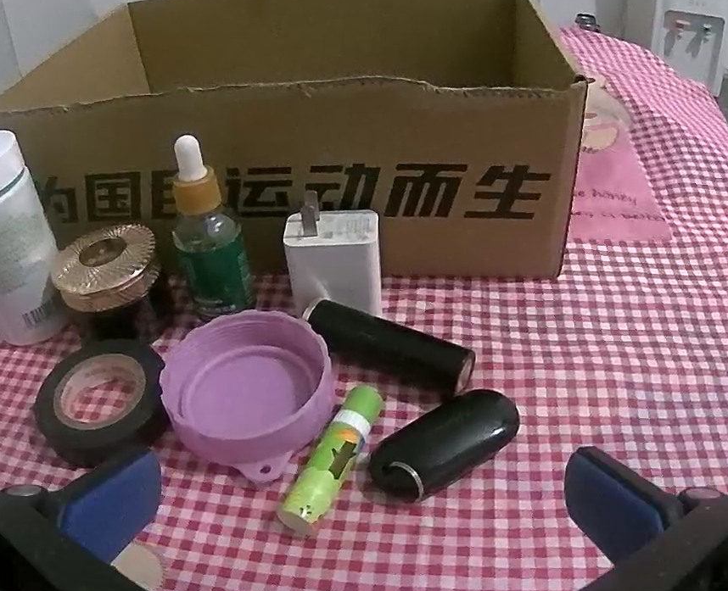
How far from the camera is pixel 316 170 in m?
0.292

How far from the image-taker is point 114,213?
1.046 ft

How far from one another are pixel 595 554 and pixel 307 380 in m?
0.142

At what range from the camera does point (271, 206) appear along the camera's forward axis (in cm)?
30.8

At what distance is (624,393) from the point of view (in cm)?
26.3

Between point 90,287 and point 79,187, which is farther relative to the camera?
point 79,187

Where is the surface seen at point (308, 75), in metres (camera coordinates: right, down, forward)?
(-0.043, -0.172, 0.474)

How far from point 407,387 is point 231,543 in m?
0.102

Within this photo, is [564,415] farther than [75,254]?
No

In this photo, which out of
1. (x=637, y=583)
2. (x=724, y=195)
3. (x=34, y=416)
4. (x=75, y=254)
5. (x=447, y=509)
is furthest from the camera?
(x=724, y=195)

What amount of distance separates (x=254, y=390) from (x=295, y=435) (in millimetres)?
35

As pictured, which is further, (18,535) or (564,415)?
(564,415)

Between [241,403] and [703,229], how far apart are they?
287mm

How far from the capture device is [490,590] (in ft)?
0.692

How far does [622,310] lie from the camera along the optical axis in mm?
303

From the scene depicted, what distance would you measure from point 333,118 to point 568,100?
0.339 feet

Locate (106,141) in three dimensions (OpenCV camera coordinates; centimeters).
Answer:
(-12.7, -7.7, 28.9)

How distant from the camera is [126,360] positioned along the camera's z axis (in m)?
0.289

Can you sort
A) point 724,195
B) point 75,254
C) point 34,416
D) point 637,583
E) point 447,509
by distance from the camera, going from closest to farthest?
point 637,583, point 447,509, point 34,416, point 75,254, point 724,195

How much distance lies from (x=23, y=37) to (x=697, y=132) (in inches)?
61.11

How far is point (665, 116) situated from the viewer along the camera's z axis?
0.444 metres

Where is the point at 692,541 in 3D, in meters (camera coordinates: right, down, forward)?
(0.044, 0.033, 0.073)

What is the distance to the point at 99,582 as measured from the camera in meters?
0.065
